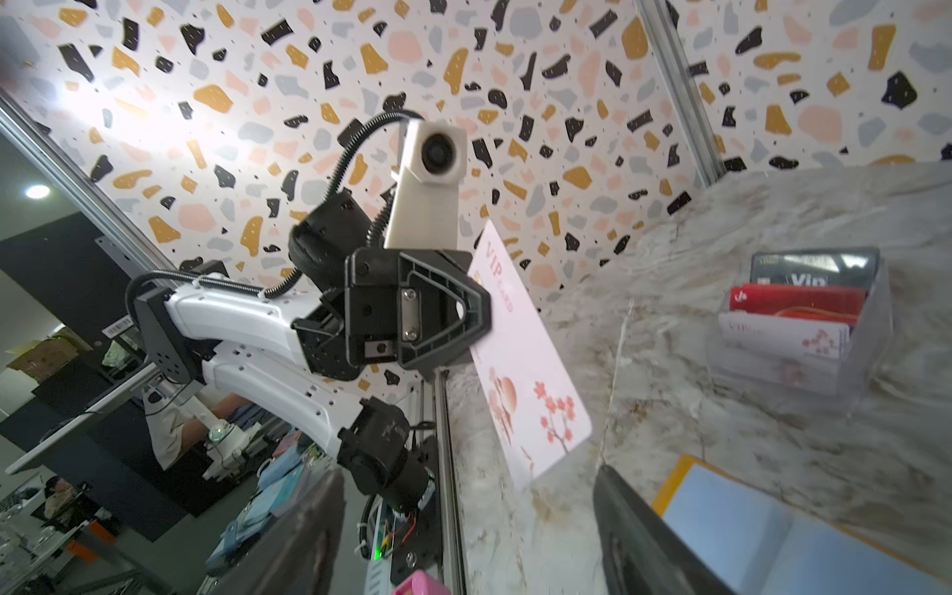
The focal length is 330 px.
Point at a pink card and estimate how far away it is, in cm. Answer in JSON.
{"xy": [540, 418], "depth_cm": 11.2}
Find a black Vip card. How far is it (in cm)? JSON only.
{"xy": [844, 267], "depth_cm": 29.2}
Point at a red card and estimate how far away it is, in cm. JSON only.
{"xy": [834, 304], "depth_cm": 28.1}
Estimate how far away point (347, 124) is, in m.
0.638
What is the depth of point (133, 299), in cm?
38.4
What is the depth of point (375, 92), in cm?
62.9
